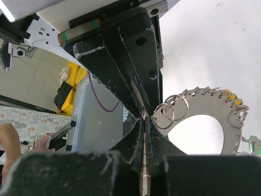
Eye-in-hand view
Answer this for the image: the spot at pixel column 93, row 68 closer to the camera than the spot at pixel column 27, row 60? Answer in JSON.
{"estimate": true}
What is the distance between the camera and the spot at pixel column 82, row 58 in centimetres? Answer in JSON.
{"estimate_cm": 11.9}
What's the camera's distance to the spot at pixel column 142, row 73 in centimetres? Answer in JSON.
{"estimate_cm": 14.0}
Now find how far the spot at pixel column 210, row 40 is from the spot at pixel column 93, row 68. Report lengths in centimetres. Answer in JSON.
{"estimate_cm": 40.4}
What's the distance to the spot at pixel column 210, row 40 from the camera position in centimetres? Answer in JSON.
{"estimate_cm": 43.4}
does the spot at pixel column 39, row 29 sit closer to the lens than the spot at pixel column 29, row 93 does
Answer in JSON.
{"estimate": true}
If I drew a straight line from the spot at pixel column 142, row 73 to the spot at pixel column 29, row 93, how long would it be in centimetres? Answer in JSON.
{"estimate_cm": 280.5}
